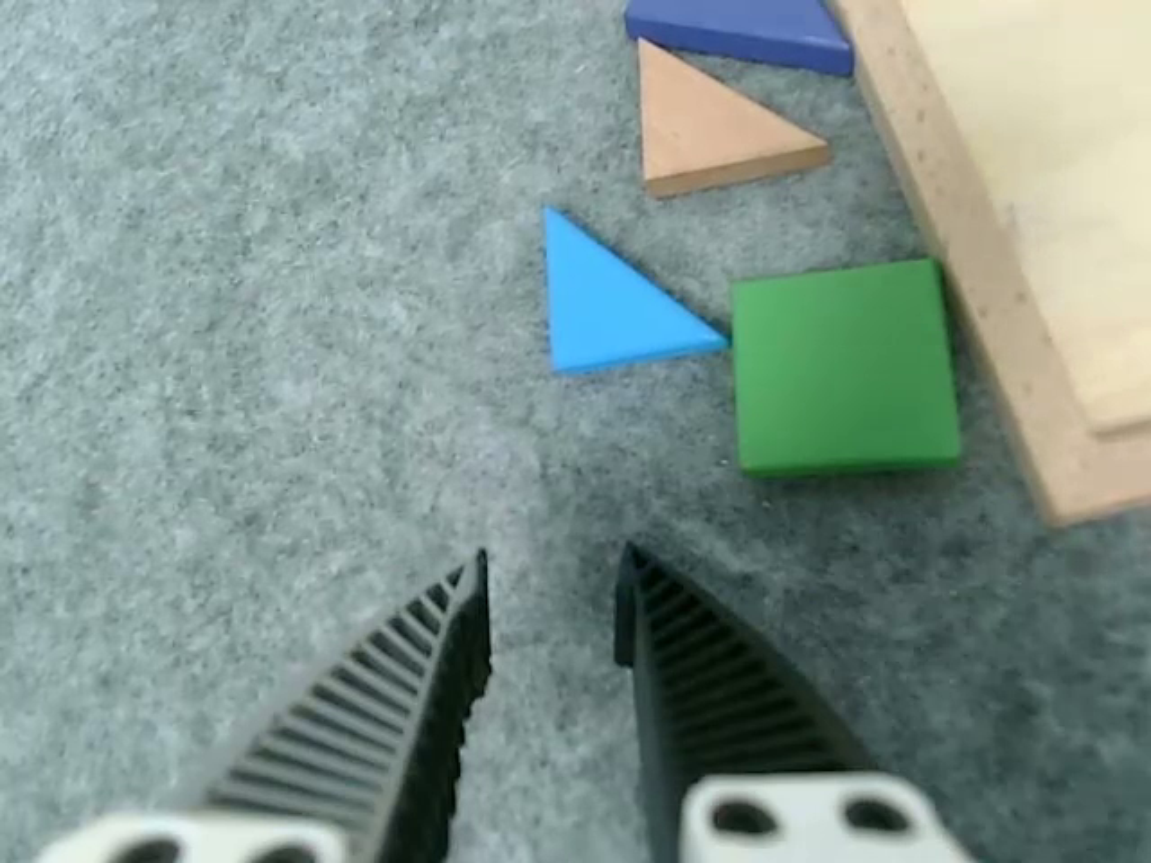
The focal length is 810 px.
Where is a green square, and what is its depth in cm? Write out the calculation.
Location: (846, 385)
Edge pixels: (736, 376), (949, 361)
Size in pixels = sqrt((949 - 736)^2 + (376 - 361)^2) = 214 px
Physical size ≈ 3.2 cm
Depth = focal length * physical size / size in pixels = 810 * 3.2 / 214 = 12.1 cm
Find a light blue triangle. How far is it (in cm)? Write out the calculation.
Location: (608, 319)
Edge pixels: (566, 371), (639, 273)
Size in pixels = sqrt((639 - 566)^2 + (371 - 273)^2) = 122 px
Physical size ≈ 2.1 cm
Depth = focal length * physical size / size in pixels = 810 * 2.1 / 122 = 13.9 cm
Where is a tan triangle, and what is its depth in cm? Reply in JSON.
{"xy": [709, 135], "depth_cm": 14.6}
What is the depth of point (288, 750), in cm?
8.5
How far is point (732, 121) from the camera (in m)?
0.145
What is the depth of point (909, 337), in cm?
12.5
